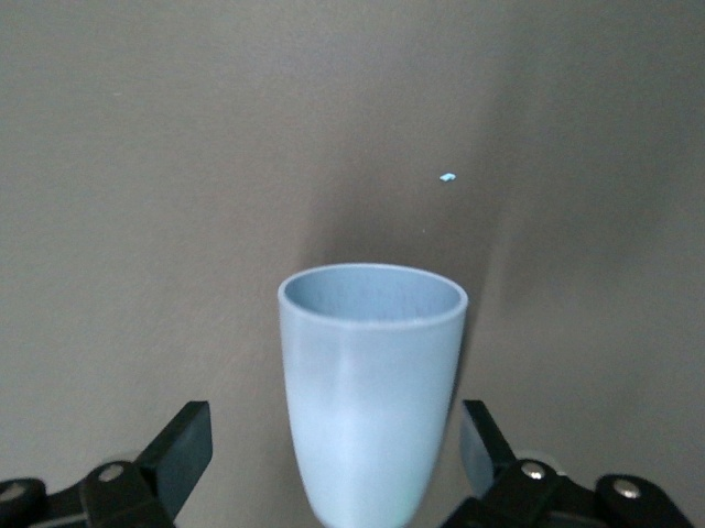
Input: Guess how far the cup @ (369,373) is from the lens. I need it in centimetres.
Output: 15.0
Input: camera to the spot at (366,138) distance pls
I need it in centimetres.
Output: 20.7
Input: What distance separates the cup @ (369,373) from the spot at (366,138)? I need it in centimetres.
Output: 11.5
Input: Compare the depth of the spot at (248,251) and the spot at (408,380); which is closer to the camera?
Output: spot at (408,380)
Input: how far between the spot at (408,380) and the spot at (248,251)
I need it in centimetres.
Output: 10.8
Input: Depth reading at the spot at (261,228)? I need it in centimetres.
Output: 21.5
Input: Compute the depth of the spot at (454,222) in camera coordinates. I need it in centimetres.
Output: 21.3
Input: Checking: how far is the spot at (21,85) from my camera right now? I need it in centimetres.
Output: 20.5
